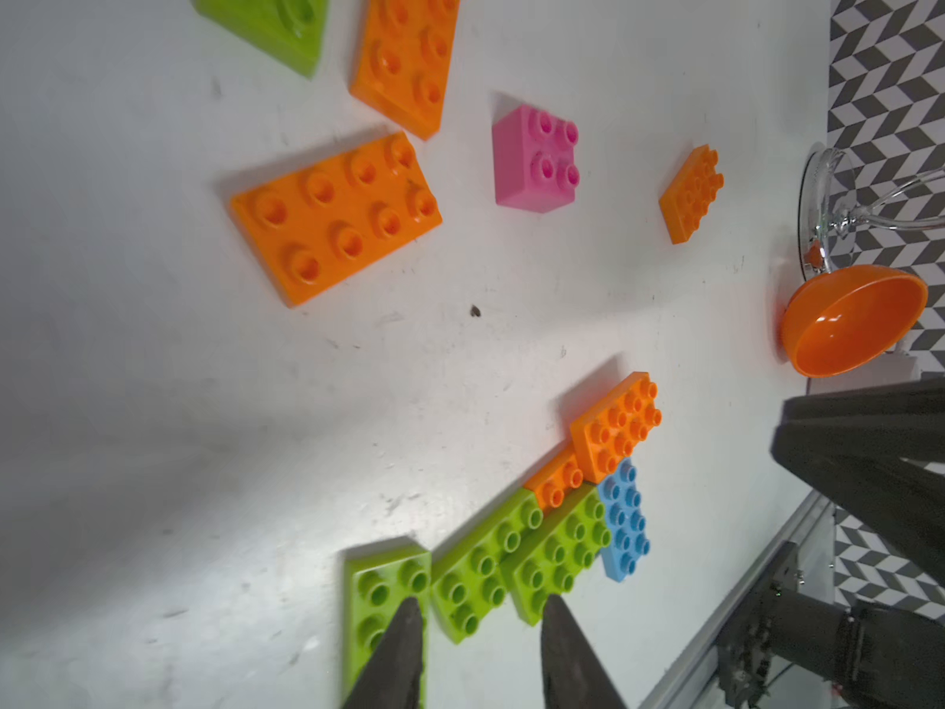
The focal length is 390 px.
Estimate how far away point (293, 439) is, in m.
0.132
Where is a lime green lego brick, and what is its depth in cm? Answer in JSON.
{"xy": [469, 586], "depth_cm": 16.5}
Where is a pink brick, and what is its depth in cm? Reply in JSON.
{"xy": [535, 139], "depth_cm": 16.2}
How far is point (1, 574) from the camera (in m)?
0.094
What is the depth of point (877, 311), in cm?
37.6
